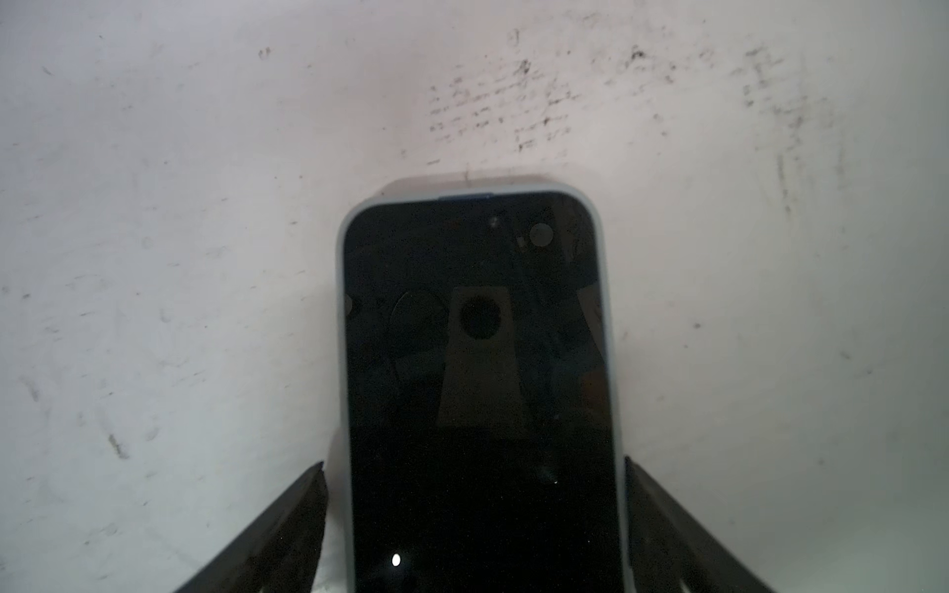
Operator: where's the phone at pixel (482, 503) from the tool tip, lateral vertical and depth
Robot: right by 0.2 cm, down by 0.3 cm, back by 0.4 cm
